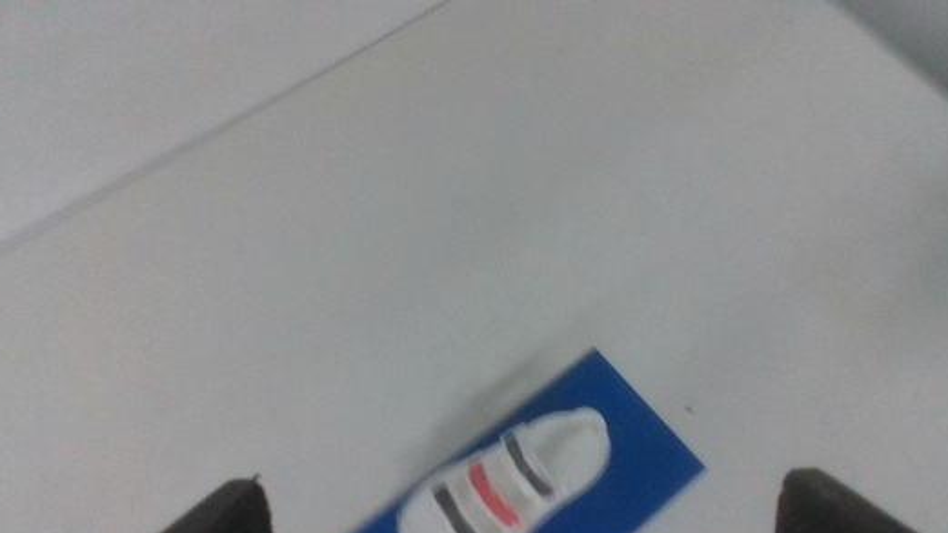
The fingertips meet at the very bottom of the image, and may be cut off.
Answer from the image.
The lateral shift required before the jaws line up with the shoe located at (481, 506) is 1.1 centimetres to the left.
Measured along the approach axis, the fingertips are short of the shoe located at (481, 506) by 25.0 centimetres.
